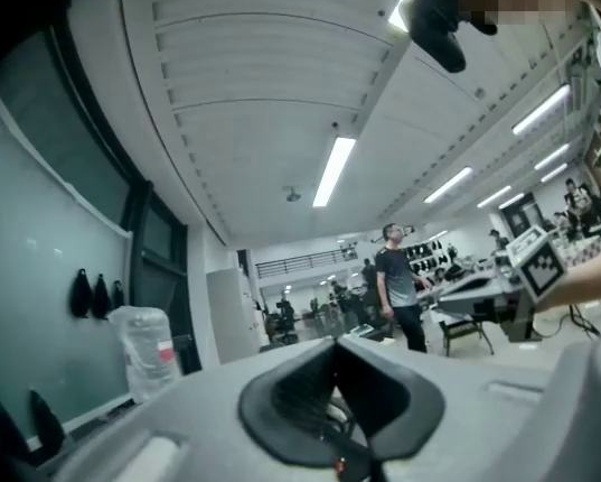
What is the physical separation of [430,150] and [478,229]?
9.627ft

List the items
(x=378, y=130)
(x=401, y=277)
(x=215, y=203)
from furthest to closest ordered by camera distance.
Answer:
(x=215, y=203), (x=378, y=130), (x=401, y=277)

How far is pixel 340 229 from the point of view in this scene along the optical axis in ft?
13.074

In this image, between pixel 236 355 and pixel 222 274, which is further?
pixel 222 274

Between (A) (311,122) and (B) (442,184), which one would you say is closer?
(A) (311,122)

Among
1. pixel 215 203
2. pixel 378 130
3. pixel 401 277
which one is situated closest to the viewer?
pixel 401 277

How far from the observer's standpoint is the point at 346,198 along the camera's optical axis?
313.8 centimetres

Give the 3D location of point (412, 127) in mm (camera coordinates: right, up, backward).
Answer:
(1374, 1530, -1683)

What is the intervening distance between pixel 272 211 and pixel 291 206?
34.9 cm

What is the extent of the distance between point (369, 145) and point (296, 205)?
1.577m

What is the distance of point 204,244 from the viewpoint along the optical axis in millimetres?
2239

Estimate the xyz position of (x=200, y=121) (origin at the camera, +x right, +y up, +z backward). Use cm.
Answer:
(-95.1, 109.5, -133.7)

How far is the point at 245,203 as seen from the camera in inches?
105.00

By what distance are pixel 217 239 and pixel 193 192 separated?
1205 mm

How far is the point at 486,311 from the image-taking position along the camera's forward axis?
0.138 m

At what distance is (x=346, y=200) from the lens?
3.183 m

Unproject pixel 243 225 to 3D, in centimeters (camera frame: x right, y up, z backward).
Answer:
(-110.5, 29.7, -327.5)

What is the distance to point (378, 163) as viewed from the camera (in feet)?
7.584

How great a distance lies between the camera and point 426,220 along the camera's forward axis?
12.241 feet

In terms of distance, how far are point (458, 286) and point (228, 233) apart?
365.1 cm

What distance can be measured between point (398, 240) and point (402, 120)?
1499mm

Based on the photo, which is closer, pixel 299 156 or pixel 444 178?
pixel 299 156

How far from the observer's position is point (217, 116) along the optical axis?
52.62 inches
